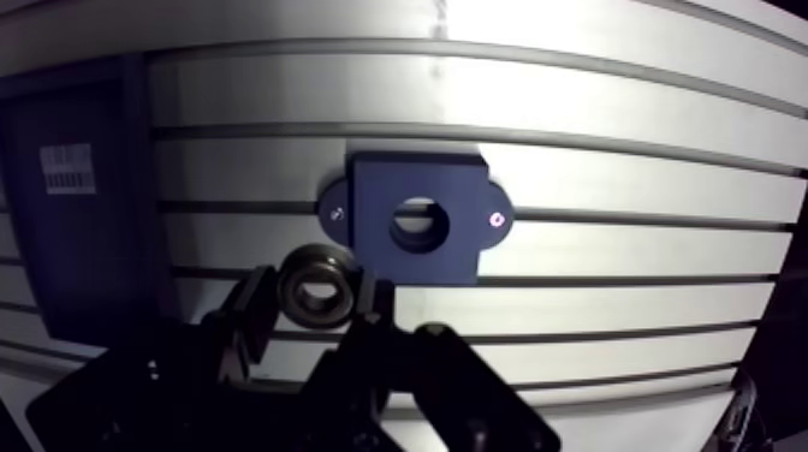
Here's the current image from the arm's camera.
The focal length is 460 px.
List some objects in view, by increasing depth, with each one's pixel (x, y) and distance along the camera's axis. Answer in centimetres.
1. blue block with hole: [458, 184]; 25.5 cm
2. dark blue tray: [77, 156]; 25.7 cm

